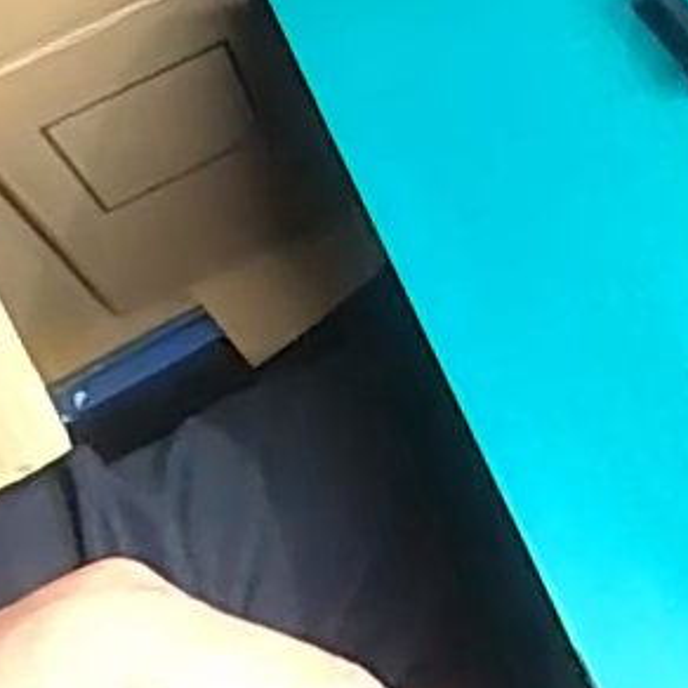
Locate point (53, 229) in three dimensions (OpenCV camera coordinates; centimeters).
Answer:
(-13.7, -5.5, 65.7)

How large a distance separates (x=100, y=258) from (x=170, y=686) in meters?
0.507

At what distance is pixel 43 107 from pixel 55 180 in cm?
5.7

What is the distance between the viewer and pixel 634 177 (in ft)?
1.400

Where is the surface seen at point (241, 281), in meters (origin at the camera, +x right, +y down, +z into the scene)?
(-0.057, -0.036, 0.766)

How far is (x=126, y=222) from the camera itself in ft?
2.217

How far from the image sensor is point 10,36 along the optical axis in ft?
1.722

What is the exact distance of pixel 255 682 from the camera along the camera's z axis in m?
0.210

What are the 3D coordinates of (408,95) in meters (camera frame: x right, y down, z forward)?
(0.022, -0.083, 0.442)

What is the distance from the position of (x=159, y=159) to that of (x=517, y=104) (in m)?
0.257

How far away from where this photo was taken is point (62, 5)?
0.522 metres

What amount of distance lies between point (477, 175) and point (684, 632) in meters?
0.161

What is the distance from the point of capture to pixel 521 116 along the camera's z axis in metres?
0.435

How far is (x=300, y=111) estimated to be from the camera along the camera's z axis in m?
0.660

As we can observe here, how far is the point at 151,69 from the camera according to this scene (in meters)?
0.580

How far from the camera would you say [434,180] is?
17.33 inches
